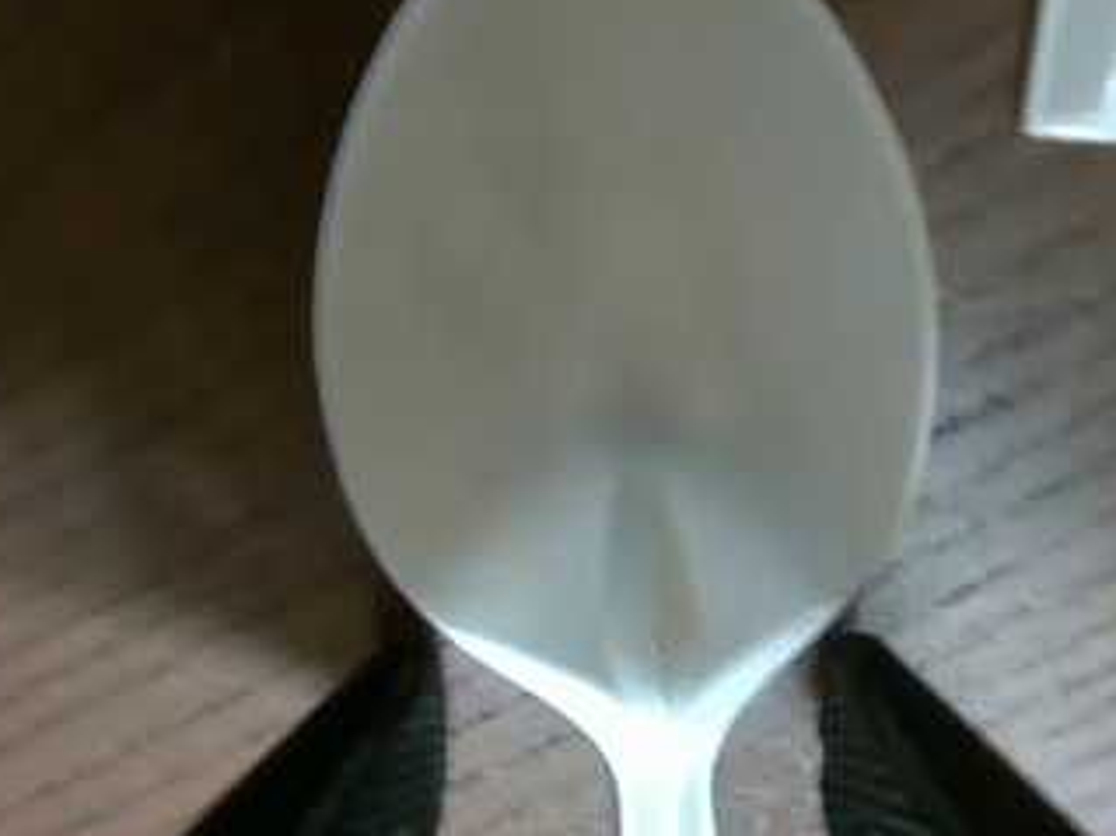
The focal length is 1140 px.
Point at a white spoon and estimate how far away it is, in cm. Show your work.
Pixel: (627, 267)
Opposite edges: (327, 412), (928, 412)
Span in pixels = 928 - 327 = 601 px
Physical span ≈ 4.3 cm
Distance from the camera = focal length · physical span / span in pixels = 1140 · 4.3 / 601 = 8.2 cm
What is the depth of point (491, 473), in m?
0.08
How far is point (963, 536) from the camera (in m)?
0.09
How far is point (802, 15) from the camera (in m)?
0.07
